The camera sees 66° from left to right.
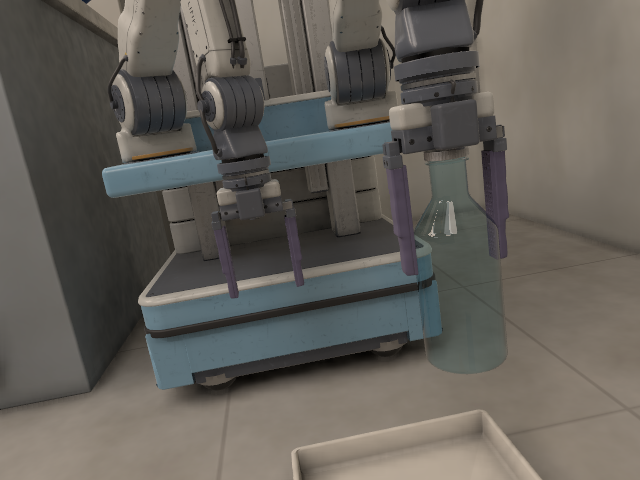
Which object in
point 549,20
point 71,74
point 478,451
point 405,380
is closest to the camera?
point 478,451

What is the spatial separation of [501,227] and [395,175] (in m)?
0.111

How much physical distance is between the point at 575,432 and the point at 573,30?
1228 millimetres

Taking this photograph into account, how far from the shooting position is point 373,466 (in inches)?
26.30

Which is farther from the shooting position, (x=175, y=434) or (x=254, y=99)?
(x=175, y=434)

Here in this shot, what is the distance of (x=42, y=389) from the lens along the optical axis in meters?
1.018

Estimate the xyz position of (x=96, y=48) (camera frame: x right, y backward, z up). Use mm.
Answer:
(-678, -1486, 581)

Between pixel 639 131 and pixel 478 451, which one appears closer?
pixel 478 451

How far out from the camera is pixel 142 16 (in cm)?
71.3

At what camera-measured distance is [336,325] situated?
0.917 metres

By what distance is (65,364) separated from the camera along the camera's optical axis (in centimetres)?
101.3

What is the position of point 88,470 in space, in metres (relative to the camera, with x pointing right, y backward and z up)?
(-0.365, -0.771, -0.363)

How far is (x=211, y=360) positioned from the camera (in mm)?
903

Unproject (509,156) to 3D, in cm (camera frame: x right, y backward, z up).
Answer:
(75.4, -194.9, 33.2)

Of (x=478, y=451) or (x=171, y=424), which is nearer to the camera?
(x=478, y=451)

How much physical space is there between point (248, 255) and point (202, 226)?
0.117m

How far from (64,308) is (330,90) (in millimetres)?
681

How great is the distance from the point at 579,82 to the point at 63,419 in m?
1.588

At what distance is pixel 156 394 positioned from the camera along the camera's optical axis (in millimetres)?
980

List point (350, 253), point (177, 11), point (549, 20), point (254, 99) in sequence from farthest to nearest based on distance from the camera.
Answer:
1. point (549, 20)
2. point (350, 253)
3. point (177, 11)
4. point (254, 99)

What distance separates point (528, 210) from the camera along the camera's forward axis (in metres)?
1.877

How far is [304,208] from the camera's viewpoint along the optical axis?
1.186m

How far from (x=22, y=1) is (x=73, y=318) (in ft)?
2.218
